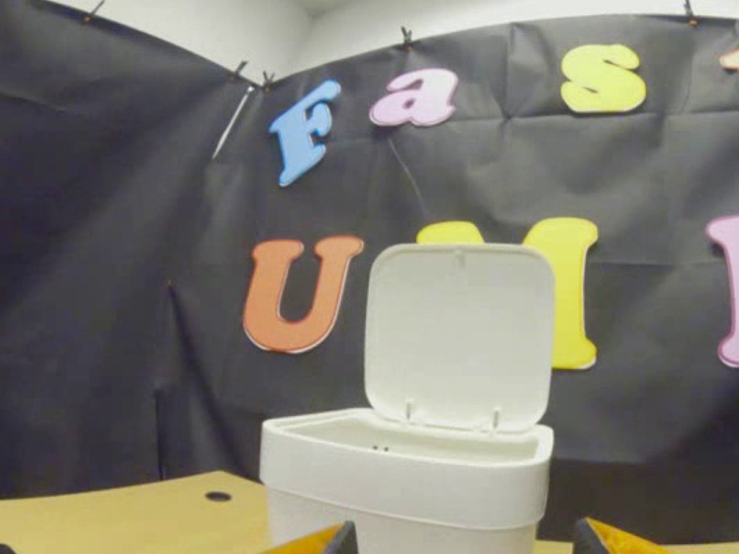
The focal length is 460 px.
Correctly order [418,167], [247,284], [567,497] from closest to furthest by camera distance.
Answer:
[567,497], [418,167], [247,284]

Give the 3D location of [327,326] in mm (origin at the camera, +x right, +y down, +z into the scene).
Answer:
(-90, 116, 934)

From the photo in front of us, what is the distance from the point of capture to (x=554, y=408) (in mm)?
642

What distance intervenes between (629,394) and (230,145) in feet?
4.55

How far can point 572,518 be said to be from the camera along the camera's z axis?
56.8cm

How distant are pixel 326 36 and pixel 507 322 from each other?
6.625 feet

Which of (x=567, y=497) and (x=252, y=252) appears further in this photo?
(x=252, y=252)

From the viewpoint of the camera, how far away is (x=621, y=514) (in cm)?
53.1

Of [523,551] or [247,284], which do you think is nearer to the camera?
[523,551]

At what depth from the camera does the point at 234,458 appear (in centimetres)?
97.1

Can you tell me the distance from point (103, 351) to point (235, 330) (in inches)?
15.91

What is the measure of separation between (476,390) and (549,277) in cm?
14.4

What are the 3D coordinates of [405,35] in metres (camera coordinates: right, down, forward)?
(0.056, -0.823, 1.144)

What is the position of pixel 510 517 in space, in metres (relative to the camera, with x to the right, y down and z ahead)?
(0.075, 0.157, 0.210)

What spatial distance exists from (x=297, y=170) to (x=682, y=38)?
104.4 centimetres

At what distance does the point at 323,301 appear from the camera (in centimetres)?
96.2

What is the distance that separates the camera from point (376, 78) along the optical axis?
46.25 inches

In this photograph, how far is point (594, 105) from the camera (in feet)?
2.55

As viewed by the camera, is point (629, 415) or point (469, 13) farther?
point (469, 13)

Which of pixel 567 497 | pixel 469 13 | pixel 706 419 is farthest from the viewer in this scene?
pixel 469 13

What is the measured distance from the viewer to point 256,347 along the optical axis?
1.02m

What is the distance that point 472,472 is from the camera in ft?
0.71
